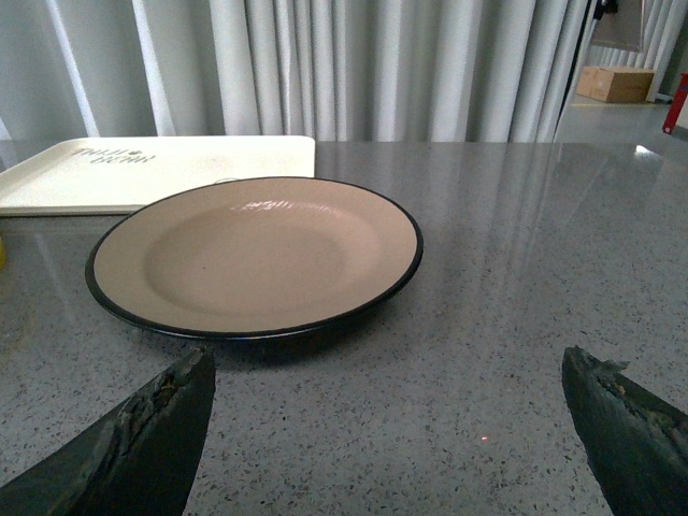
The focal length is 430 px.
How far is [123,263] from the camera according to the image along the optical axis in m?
0.281

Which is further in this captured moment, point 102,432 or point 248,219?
point 248,219

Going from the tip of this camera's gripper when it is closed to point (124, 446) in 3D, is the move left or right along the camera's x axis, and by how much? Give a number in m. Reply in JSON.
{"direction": "left", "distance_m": 0.042}

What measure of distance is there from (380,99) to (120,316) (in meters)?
0.591

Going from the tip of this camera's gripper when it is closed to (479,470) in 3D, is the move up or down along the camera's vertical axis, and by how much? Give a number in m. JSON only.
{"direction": "down", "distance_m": 0.075}

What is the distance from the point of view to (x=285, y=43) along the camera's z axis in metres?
0.632

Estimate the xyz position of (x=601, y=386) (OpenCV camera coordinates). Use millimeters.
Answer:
(52, 25, 86)

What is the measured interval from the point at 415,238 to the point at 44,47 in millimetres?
723

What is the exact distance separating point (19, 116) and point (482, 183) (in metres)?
0.746

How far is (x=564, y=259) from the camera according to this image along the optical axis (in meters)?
0.378

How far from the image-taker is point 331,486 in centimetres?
19.2

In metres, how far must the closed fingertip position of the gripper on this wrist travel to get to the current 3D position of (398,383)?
0.155

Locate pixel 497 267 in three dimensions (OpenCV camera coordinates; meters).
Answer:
(0.130, 0.003, 0.363)

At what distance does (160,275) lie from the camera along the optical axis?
295 millimetres

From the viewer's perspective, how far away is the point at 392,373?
0.253 metres

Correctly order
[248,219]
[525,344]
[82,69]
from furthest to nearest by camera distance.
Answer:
[82,69], [248,219], [525,344]

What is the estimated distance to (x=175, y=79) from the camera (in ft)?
2.186

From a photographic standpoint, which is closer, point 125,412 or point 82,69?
point 125,412

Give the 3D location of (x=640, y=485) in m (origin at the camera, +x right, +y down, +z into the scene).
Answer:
(0.054, 0.040, 0.077)

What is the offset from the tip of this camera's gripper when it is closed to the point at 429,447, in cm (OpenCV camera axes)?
(3.4, 6.8, 10.9)

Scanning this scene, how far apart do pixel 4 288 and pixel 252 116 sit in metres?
0.460

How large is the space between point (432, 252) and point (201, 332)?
0.767ft

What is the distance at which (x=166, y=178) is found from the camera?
54.3 centimetres

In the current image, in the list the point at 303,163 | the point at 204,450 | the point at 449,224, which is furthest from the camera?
the point at 303,163

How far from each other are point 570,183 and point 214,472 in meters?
0.543

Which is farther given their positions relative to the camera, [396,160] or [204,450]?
[396,160]

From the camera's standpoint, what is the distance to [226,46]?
0.636m
